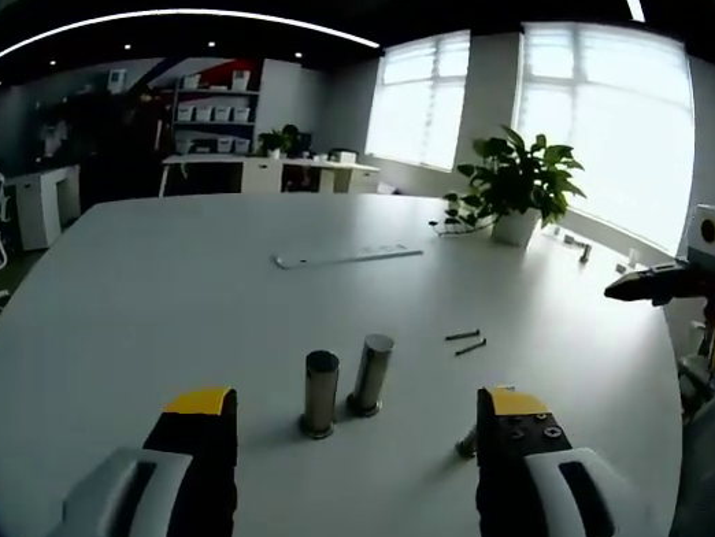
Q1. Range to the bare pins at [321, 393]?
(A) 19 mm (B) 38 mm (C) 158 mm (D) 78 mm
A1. (C) 158 mm

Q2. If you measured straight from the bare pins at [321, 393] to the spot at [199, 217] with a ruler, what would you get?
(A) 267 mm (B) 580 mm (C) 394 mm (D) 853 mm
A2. (B) 580 mm

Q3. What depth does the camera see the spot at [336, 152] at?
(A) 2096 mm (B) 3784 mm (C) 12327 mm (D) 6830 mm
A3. (B) 3784 mm

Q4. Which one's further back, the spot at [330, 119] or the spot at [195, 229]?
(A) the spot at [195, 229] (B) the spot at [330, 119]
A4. (B) the spot at [330, 119]

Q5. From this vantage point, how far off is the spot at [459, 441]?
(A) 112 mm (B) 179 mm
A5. (B) 179 mm

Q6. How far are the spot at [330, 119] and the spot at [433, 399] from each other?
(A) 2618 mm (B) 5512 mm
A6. (B) 5512 mm

